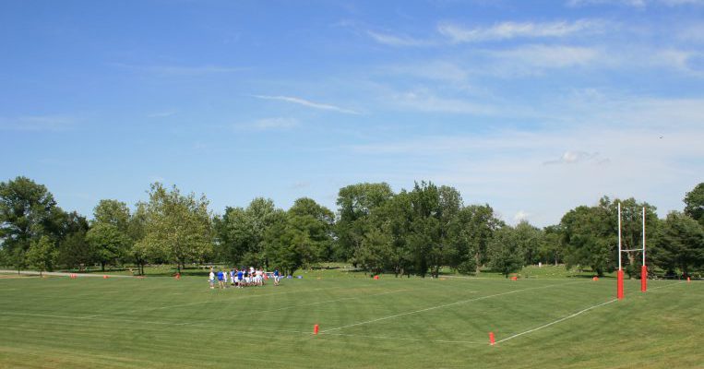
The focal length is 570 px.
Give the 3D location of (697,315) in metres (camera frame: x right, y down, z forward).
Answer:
(16.78, 6.39, 27.59)

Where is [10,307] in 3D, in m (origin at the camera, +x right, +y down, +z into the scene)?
(-22.11, 7.98, 36.75)

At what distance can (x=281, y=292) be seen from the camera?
143 feet

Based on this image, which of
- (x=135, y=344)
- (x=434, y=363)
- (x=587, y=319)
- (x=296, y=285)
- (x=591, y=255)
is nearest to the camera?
(x=434, y=363)

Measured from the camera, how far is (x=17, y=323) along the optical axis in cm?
2950

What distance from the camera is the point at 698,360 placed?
16.2m

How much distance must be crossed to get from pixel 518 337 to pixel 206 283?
39775mm

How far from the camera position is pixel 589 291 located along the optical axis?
39750 millimetres

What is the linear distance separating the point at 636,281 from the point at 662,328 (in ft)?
98.8

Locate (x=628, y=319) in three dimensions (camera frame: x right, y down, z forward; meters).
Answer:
(13.18, 6.44, 27.03)

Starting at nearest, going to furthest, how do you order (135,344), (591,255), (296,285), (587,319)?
(135,344), (587,319), (296,285), (591,255)

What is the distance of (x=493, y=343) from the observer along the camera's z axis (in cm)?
2194

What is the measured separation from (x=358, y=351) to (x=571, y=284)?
3162 centimetres

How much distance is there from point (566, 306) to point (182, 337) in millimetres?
20678

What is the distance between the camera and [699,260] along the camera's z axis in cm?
6912

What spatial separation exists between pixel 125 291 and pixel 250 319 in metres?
21.9

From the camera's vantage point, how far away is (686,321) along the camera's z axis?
1031 inches

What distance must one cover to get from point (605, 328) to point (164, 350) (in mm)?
18575

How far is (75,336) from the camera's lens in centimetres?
2503

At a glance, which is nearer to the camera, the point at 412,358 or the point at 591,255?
the point at 412,358

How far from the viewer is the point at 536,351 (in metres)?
20.7

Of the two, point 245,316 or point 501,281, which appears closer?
point 245,316

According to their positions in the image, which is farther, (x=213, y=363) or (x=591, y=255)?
(x=591, y=255)
